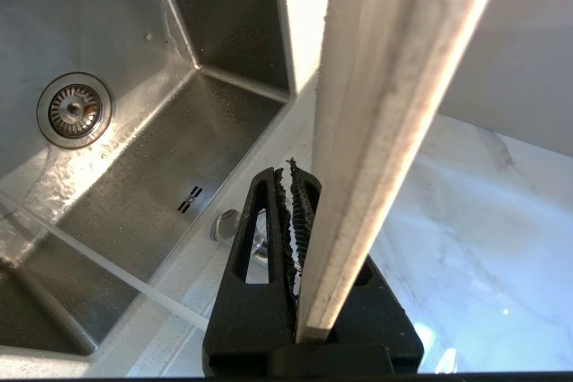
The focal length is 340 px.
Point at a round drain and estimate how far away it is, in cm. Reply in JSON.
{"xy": [74, 102], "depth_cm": 49.7}
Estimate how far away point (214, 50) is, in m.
0.61
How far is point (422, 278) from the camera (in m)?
0.52
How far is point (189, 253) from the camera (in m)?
0.51
